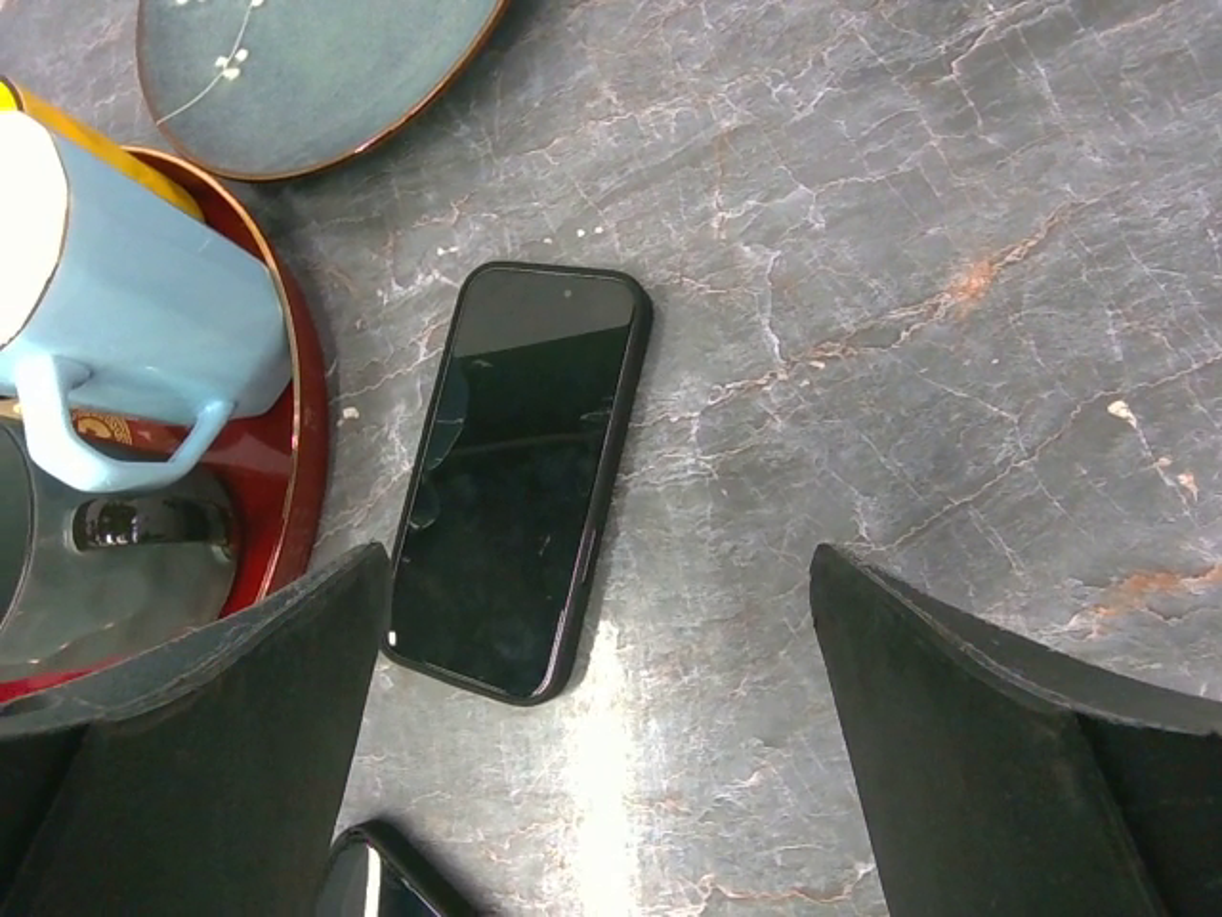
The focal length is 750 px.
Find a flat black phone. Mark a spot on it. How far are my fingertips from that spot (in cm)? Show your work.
Where the fingertips would meet: pixel (597, 565), depth ≈ 14.9 cm
Flat black phone: pixel (518, 480), depth ≈ 25.9 cm
Ahead = object depth − fingertip depth = 25.9 − 14.9 = 11.0 cm
Right of the fingertips ≈ -2.9 cm
Down from the fingertips ≈ -1.4 cm
Straight-line distance = √(ahead² + right² + down²) = √(11.0² + (-2.9)² + (-1.4)²) = 11.5 cm
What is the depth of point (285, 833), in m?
0.102
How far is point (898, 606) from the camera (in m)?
0.107
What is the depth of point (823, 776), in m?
0.220
